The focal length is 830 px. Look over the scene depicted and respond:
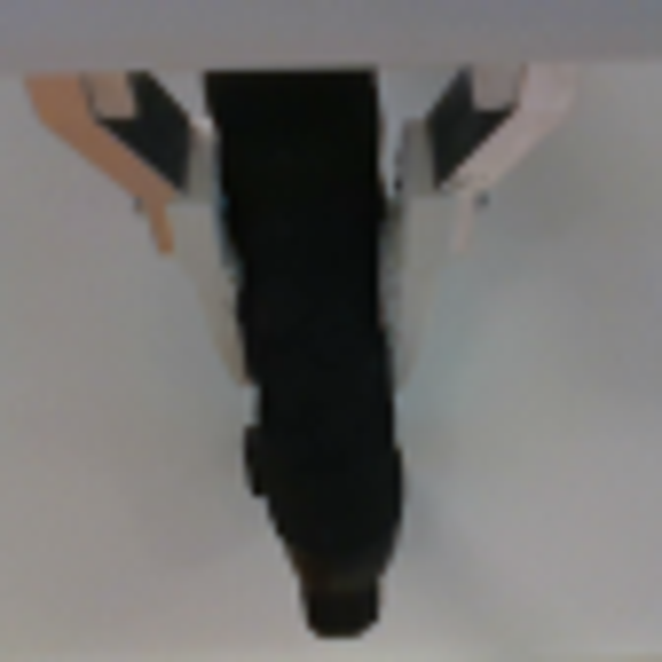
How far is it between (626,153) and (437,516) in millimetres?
127

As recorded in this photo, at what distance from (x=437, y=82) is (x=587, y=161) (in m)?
0.045

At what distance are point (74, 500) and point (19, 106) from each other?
12.3cm

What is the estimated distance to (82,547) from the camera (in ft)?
0.894

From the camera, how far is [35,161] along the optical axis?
8.45 inches

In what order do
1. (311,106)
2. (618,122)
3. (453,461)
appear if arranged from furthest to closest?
1. (453,461)
2. (618,122)
3. (311,106)

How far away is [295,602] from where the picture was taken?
28.8 centimetres

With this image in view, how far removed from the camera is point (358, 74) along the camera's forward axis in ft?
0.563

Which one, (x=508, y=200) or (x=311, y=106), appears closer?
(x=311, y=106)

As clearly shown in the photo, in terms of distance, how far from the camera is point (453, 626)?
0.970 ft

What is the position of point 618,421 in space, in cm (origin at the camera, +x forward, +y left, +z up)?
(25.8, -8.6, -2.8)

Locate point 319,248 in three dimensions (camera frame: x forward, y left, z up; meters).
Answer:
(0.179, 0.004, 0.018)

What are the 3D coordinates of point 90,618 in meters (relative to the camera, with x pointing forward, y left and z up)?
(0.286, 0.085, -0.098)

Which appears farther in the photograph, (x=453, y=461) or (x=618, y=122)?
(x=453, y=461)

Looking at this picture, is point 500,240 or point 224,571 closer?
point 500,240

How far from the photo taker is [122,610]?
0.285 meters

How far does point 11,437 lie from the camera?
9.94 inches

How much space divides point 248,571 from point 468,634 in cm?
8.3

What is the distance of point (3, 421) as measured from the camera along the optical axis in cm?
25.0

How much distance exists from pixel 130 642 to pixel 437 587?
0.109 metres

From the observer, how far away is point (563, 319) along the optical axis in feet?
0.791

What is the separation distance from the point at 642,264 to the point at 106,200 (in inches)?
5.84

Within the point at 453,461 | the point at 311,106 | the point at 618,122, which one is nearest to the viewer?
the point at 311,106
